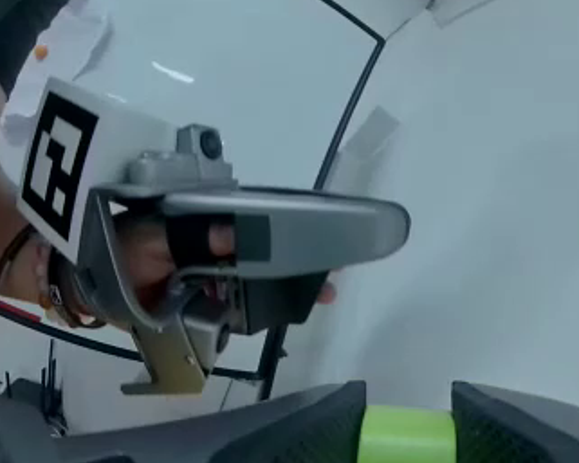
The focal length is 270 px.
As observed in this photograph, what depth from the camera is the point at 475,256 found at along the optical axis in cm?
39.4

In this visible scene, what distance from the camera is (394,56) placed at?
2.712 ft

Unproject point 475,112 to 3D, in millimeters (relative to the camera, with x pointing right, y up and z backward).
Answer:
(405, 296, -502)

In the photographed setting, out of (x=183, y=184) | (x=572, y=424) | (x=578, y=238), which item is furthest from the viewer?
(x=578, y=238)

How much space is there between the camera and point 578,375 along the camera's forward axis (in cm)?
17.6

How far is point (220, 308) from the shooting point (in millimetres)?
160

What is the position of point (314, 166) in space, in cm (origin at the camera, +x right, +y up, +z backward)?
(4.9, 13.9, -59.1)

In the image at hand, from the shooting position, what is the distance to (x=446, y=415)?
0.258ft

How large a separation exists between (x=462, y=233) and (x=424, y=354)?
0.248 m

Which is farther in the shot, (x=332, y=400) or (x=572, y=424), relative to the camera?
(x=332, y=400)

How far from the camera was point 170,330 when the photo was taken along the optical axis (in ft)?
0.469

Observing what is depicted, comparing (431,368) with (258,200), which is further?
(431,368)

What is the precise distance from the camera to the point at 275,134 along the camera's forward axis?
0.574 meters

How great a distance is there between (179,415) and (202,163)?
0.945 meters

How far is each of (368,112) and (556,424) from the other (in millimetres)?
888

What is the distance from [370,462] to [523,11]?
3.124 ft

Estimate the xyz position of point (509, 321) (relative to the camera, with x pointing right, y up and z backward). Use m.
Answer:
(0.314, -0.138, -0.295)

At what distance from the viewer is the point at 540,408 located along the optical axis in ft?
0.152

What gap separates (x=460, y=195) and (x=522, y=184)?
0.449ft

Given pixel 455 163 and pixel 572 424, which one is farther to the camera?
pixel 455 163

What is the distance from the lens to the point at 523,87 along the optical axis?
15.26 inches

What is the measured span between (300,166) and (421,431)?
0.552 metres

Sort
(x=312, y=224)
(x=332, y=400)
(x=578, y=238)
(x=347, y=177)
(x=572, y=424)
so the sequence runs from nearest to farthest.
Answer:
(x=572, y=424), (x=332, y=400), (x=312, y=224), (x=578, y=238), (x=347, y=177)
